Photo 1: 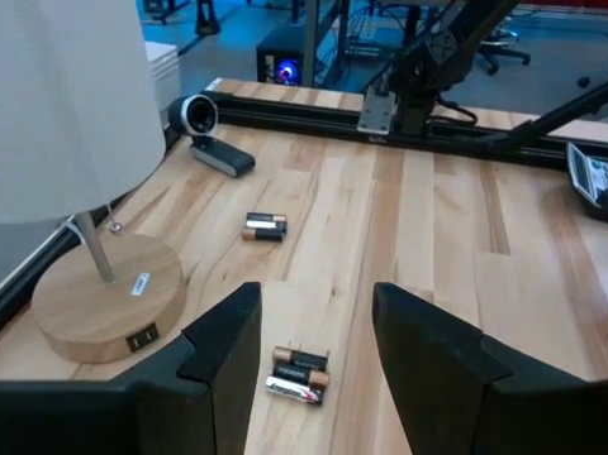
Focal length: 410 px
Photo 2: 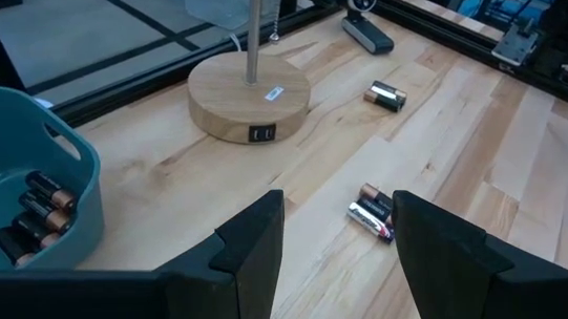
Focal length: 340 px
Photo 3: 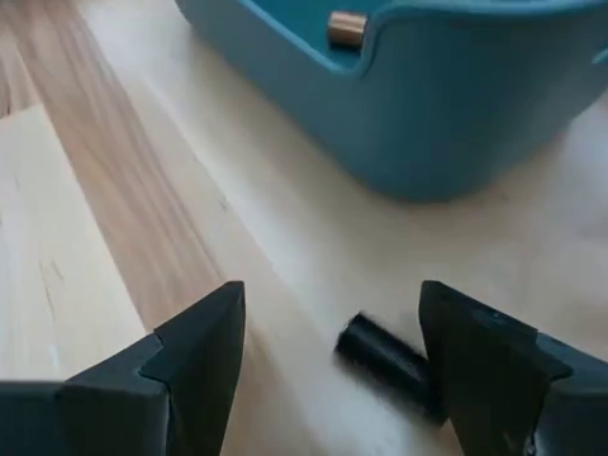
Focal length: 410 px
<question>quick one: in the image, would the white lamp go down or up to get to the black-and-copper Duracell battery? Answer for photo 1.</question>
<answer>Down</answer>
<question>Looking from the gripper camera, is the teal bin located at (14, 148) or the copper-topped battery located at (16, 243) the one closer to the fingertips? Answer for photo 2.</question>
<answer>The copper-topped battery</answer>
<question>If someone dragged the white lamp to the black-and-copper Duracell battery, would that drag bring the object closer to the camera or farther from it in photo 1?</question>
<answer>Farther</answer>
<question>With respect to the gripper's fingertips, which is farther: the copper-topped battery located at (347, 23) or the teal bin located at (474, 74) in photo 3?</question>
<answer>The copper-topped battery</answer>
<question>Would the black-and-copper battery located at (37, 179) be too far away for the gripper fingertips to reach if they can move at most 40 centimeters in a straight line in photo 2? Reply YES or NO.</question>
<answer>NO</answer>
